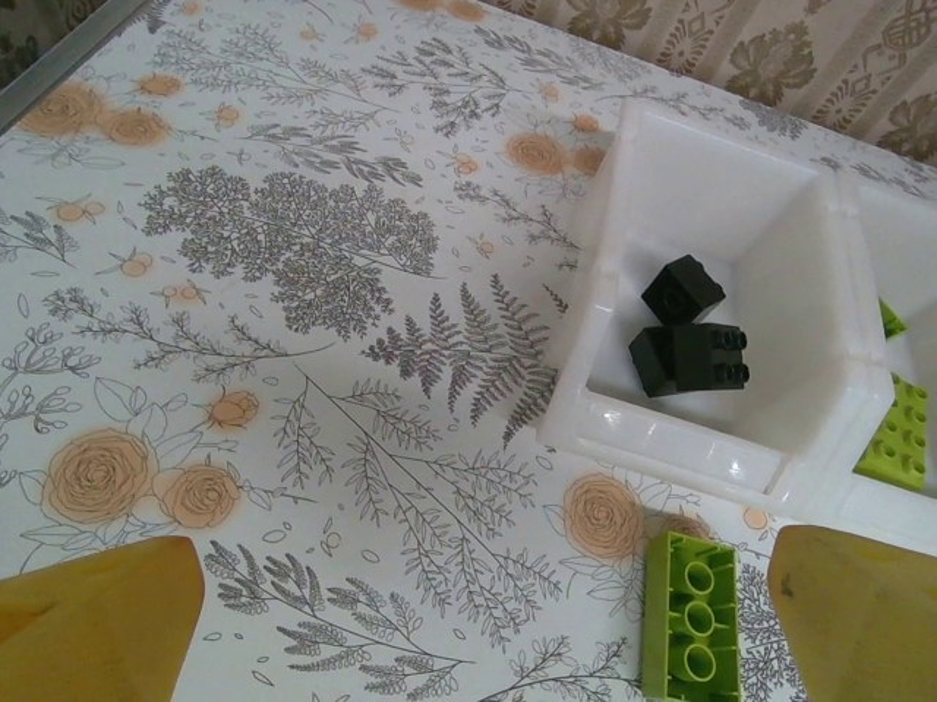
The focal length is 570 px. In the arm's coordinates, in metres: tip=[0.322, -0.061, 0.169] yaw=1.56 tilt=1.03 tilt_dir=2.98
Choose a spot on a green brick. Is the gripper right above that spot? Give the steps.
Green brick: at (688, 616)
Spot straight below the gripper: (391, 646)
Gap right in the image ≈ 0.122 m
Gap up in the image ≈ 0.010 m
Image right, in the arm's axes = (cos(yaw), sin(yaw)) = (cos(1.56), sin(1.56)) = (0.011, 1.000)
Image up, in the arm's axes = (-sin(yaw), cos(yaw)) = (-1.000, 0.011)
Move = gap right × image right + gap up × image up = 0.122 × (0.011, 1.000) + 0.010 × (-1.000, 0.011) = (-0.009, 0.122) m
New position = tip + move = (0.322, -0.061) + (-0.009, 0.122) = (0.313, 0.061) m
Distance to move = √((-0.009)² + 0.122²) = 0.122 m
Lined up (within 0.02 m)? 0.122 ≥ 0.02, so no
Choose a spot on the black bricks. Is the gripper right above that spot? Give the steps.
Black bricks: at (688, 335)
Spot straight below the gripper: (391, 646)
Gap right in the image ≈ 0.129 m
Gap up in the image ≈ 0.130 m
Image right, in the arm's axes = (cos(yaw), sin(yaw)) = (cos(1.56), sin(1.56)) = (0.011, 1.000)
Image up, in the arm's axes = (-sin(yaw), cos(yaw)) = (-1.000, 0.011)
Move = gap right × image right + gap up × image up = 0.129 × (0.011, 1.000) + 0.130 × (-1.000, 0.011) = (-0.129, 0.130) m
New position = tip + move = (0.322, -0.061) + (-0.129, 0.130) = (0.193, 0.069) m
Distance to move = √((-0.129)² + 0.130²) = 0.183 m
Lined up (within 0.02 m)? 0.183 ≥ 0.02, so no
